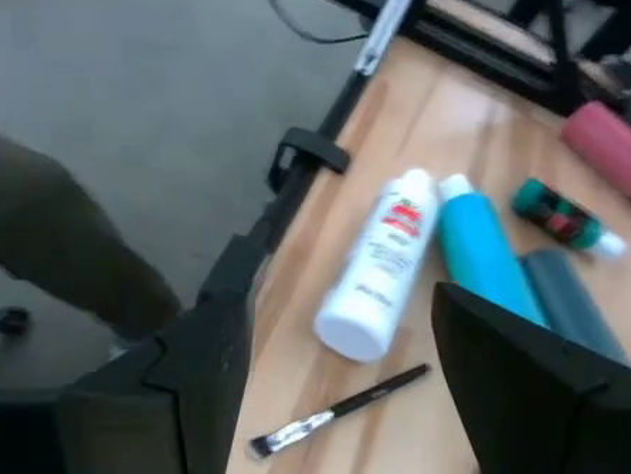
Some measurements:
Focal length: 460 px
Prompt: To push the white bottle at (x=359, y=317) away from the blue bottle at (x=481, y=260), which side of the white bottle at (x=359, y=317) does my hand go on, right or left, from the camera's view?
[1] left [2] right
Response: [2]

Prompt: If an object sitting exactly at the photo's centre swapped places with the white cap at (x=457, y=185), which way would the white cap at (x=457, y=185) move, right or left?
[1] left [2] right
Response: [1]

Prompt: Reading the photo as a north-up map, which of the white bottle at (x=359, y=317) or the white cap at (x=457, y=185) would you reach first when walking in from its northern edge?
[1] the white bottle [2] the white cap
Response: [2]

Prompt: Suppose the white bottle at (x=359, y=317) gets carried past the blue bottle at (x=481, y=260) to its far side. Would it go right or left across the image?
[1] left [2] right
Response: [2]

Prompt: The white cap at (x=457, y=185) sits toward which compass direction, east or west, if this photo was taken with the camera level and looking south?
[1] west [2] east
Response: [1]

